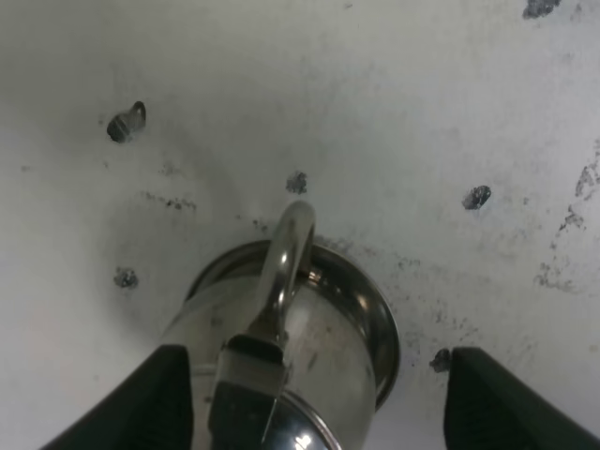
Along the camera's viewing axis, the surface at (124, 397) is 0.093 metres out.
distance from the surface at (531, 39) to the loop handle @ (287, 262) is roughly 0.113 metres
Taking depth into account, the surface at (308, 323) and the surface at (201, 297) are 0.046 metres apart.
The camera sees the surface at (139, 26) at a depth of 0.218 metres.
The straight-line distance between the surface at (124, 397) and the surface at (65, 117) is 0.173 metres.
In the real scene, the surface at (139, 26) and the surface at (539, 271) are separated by 0.178 metres, point to point.
